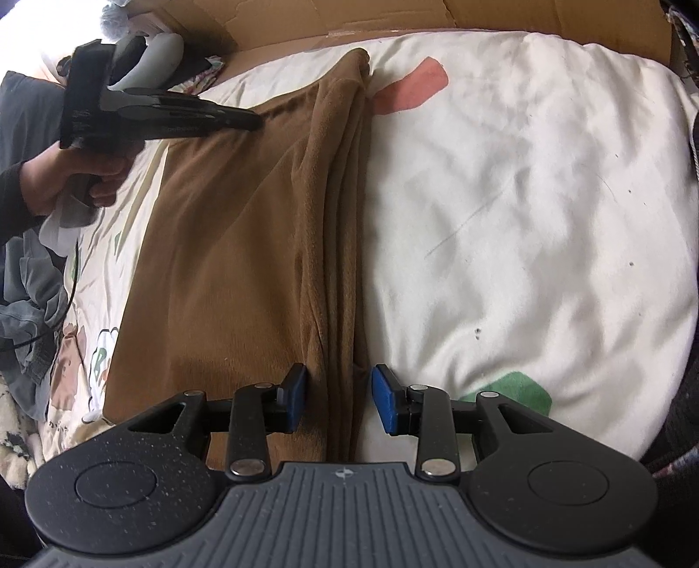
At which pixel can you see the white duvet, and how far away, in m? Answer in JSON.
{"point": [524, 197], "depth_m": 0.150}
